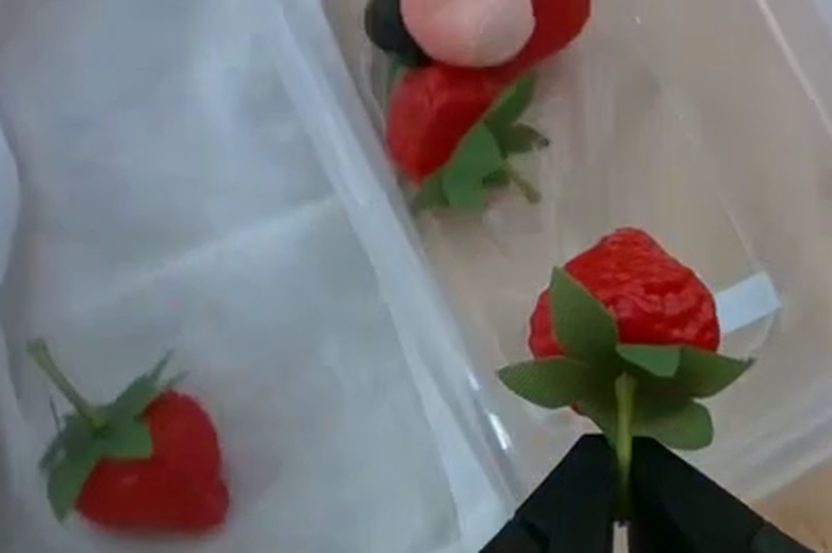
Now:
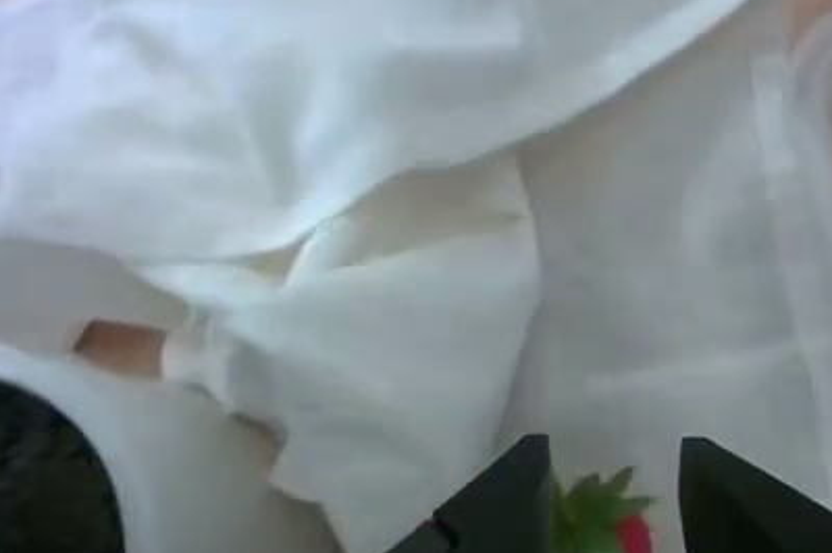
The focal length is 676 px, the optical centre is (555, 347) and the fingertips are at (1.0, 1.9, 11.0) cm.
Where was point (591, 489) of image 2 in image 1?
[131, 386]
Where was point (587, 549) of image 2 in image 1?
[121, 447]
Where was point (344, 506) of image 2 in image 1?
out of view
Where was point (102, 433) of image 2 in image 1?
out of view
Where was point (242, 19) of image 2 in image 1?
out of view
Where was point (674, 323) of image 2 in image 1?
[206, 196]
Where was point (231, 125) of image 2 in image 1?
out of view
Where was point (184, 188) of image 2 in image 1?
out of view
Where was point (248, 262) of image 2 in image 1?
out of view
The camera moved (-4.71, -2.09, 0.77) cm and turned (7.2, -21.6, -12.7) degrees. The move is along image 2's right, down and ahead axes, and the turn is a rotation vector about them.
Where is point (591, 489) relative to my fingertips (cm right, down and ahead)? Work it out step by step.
Match in image 1: (131, 386)
Lens distortion: small
Corrected for the turn = (131, 386) rotated by (-7.2, 21.6, 12.7) degrees = (419, 405)
Shift in x = 419 − 591 = -172 px
Pixels from centre = 419 − 555 = -136 px
Depth = (focal length × move right − pixels from centre × move ahead) ÷ shift = (676 × (-4.71) − (-136) × 0.77) ÷ (-172) = (-3183.96 − (-104.72)) ÷ (-172) = -3079.24 ÷ (-172) = 17.9 cm
Right of the camera = (x − centre x) × depth ÷ focal length = (591 − 555) × 17.9 ÷ 676 = 1.0 cm
Down from the camera = (y − centre y) × depth ÷ focal length = (489 − 347) × 17.9 ÷ 676 = 3.8 cm
Offset = (right, down, depth) − fingertips = (1.0, 3.8, 17.9) − (1.0, 1.9, 11.0) = (0.0, 1.9, 6.9) cm
Would closing now pinch that exact spot? no
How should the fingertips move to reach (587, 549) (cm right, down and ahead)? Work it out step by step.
Match in image 1: (121, 447)
Lens distortion: small
Corrected for the turn = (121, 447) rotated by (-7.2, 21.6, 12.7) degrees = (399, 454)
Shift in x = 399 − 587 = -188 px
Pixels from centre = 399 − 555 = -156 px
Depth = (focal length × move right − pixels from centre × move ahead) ÷ shift = (676 × (-4.71) − (-156) × 0.77) ÷ (-188) = (-3183.96 − (-120.12)) ÷ (-188) = -3063.84 ÷ (-188) = 16.3 cm
Right of the camera = (x − centre x) × depth ÷ focal length = (587 − 555) × 16.3 ÷ 676 = 0.8 cm
Down from the camera = (y − centre y) × depth ÷ focal length = (549 − 347) × 16.3 ÷ 676 = 4.9 cm
Offset = (right, down, depth) − fingertips = (0.8, 4.9, 16.3) − (1.0, 1.9, 11.0) = (-0.2, 3.0, 5.3) cm
Would closing now pinch that exact spot? no
